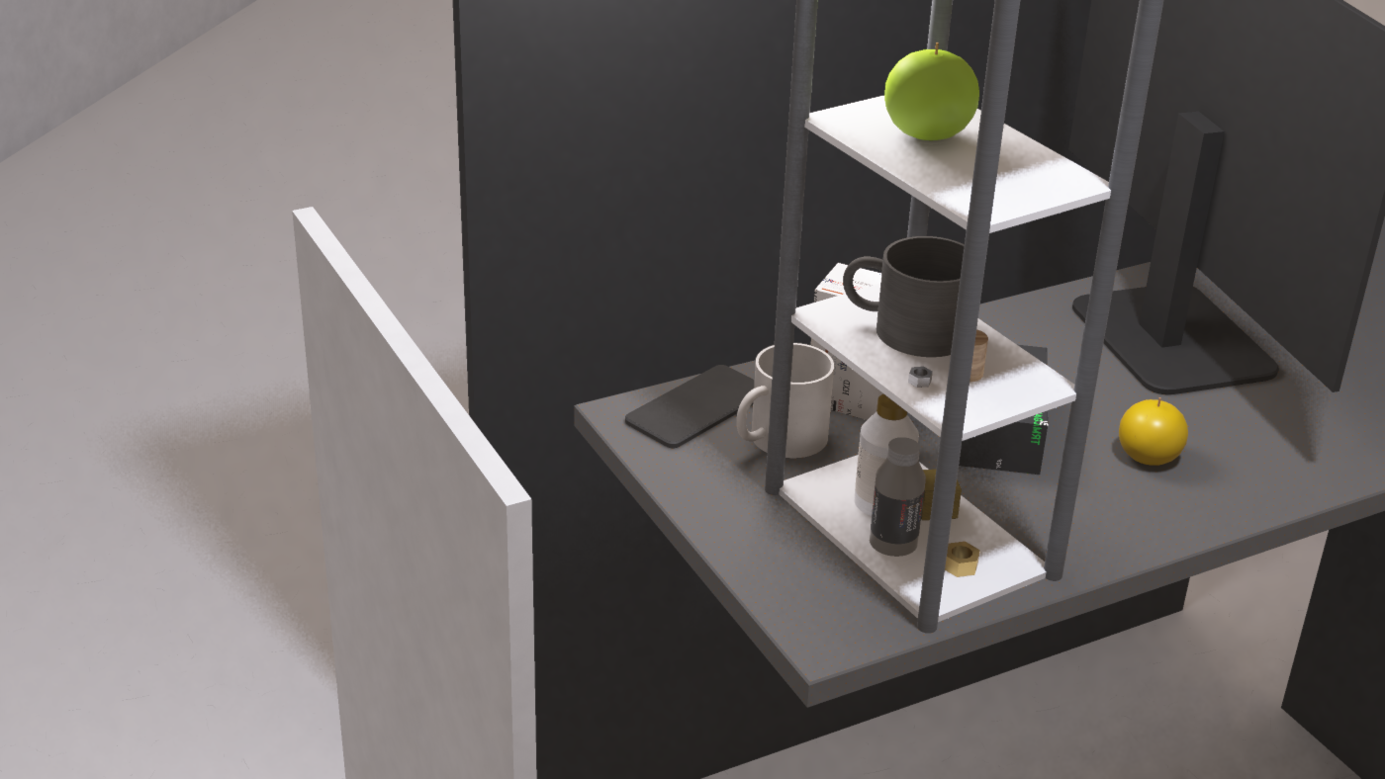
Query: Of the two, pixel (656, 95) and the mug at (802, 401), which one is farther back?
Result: Pixel (656, 95) lies farther out.
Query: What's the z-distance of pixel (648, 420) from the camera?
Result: The camera is 1.98 metres from pixel (648, 420).
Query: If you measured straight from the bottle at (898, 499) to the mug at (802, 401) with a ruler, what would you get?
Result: Just about 0.19 metres.
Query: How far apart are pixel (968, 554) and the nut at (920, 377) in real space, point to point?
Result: Roughly 0.22 metres.
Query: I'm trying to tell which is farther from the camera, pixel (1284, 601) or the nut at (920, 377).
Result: Farther: pixel (1284, 601)
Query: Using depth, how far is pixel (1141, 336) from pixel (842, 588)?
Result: Close to 0.61 metres.
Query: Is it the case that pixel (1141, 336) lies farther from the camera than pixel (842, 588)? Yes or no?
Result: yes
